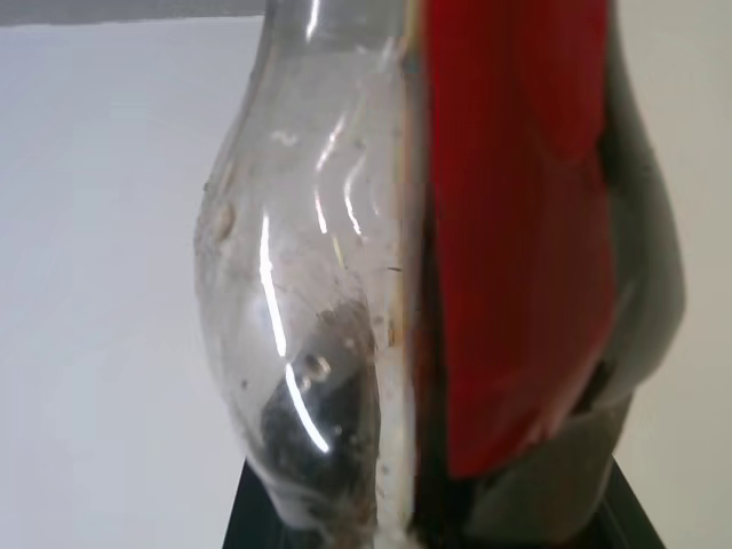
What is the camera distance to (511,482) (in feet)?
0.215

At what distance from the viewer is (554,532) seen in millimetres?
60

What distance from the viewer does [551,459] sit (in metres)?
0.068

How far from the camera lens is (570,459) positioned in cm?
6.8

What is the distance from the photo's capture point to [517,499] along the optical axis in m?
0.063

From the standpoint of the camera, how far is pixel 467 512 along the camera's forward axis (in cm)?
6.2
